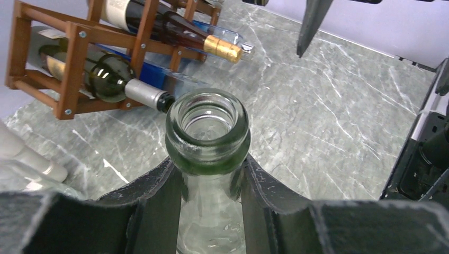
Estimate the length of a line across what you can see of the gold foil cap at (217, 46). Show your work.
Real size: about 6.9 cm
Opposite edges: (204, 41), (241, 56)
Size in pixels = sqrt((241 - 204)^2 + (56 - 41)^2) = 40 px
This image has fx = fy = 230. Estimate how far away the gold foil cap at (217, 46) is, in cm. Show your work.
Distance = focal length * real size / size in pixels = 230 * 6.9 / 40 = 39.7 cm
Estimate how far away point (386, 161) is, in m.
0.404
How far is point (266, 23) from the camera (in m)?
0.650
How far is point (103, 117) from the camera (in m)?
0.496
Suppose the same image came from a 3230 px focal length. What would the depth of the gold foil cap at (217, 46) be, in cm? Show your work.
Distance = focal length * real size / size in pixels = 3230 * 6.9 / 40 = 557.2 cm
